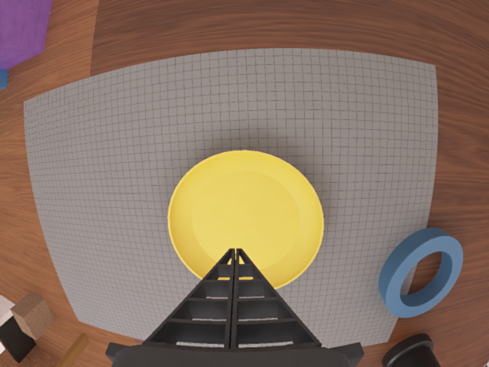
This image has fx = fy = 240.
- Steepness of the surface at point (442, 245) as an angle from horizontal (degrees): 0
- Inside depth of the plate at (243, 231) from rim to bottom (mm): 14
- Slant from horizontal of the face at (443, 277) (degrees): 89
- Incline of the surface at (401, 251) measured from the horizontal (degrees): 90
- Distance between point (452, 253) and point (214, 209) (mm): 266
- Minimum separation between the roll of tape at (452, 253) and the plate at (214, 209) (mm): 91
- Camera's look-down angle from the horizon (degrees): 76
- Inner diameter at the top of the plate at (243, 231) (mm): 136
